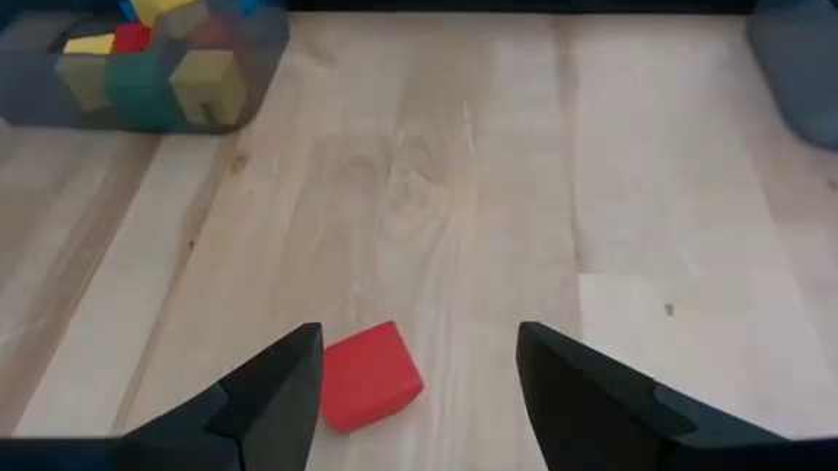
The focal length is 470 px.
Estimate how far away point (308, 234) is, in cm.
24.1
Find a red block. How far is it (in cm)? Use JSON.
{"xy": [370, 381], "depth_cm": 17.7}
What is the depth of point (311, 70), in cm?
31.4
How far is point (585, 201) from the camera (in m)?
0.238
